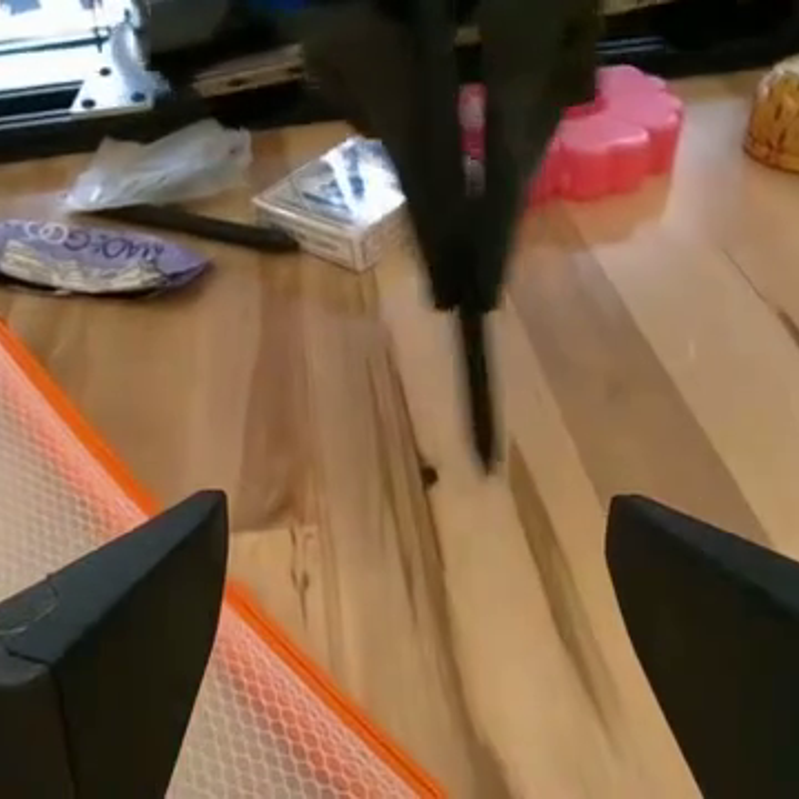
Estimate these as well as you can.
Input: To place the small silvery packet seen at (345, 198) at the purple packet seen at (69, 251), which direction across the image would it travel, left or right?
Output: left
Input: Quick check: if the gripper pushes 6 in straight ahead, do the fingertips go beyond the small silvery packet seen at (345, 198)?
Output: No.
